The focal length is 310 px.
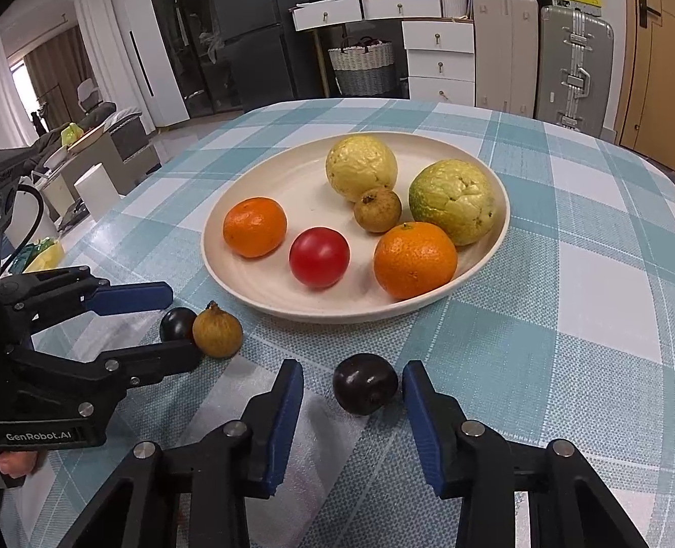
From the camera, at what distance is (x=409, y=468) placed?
0.374 ft

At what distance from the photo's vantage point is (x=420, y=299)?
13.8 centimetres

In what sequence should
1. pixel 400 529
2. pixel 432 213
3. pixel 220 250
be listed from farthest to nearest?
pixel 220 250
pixel 432 213
pixel 400 529

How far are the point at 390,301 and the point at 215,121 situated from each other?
3.10 meters

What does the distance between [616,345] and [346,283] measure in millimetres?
175

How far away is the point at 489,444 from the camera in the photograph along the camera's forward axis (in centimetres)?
6.5

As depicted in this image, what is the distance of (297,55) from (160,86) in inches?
75.51

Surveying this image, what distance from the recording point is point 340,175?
215mm

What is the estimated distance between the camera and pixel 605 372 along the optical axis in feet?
0.38

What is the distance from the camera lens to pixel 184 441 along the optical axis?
13.7 cm

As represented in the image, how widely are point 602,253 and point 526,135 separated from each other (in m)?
0.22

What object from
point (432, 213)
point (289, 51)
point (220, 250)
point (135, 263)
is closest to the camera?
point (432, 213)

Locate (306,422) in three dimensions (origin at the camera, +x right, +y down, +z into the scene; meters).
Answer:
(-0.016, 0.071, 0.138)

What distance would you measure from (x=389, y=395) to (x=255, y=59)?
2.37 meters

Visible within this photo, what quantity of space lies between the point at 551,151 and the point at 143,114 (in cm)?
400.9

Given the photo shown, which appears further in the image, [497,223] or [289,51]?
[289,51]

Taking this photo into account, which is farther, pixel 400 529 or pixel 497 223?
pixel 497 223

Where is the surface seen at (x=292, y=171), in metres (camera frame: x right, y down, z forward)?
(-0.044, -0.099, 0.287)

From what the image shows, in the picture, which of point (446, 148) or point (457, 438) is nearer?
point (457, 438)

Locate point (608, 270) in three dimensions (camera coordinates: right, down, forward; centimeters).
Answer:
(19.5, -0.7, 16.1)

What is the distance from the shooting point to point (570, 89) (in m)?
1.00

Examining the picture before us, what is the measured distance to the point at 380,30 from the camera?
1.48 meters

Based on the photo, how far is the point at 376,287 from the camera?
182 mm
